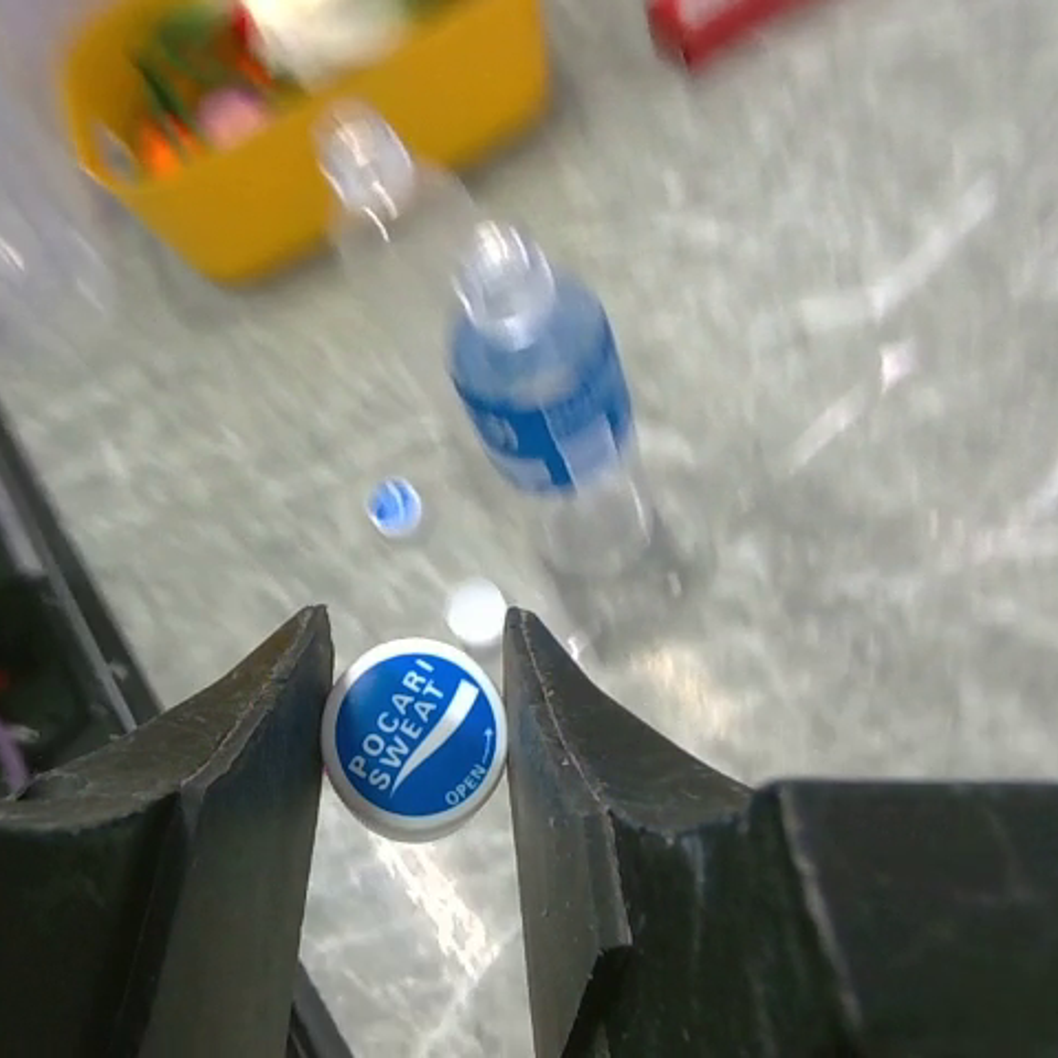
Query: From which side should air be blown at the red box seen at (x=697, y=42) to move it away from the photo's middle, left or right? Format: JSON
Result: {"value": "left"}
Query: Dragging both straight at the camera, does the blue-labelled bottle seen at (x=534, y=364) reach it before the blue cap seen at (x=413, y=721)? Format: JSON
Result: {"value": "no"}
